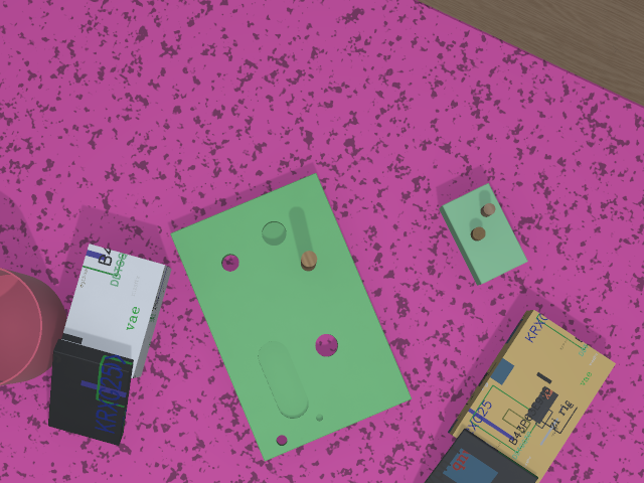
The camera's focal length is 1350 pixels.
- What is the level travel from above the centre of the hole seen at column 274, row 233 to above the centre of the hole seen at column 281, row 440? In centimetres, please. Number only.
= 15
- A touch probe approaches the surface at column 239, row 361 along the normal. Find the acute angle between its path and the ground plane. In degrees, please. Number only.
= 90
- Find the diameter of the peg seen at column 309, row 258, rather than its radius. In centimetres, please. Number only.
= 1
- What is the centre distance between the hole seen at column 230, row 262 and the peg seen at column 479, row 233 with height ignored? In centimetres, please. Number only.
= 18
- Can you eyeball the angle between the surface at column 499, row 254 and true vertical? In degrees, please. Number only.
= 90
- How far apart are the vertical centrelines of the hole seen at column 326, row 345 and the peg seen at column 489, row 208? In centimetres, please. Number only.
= 15
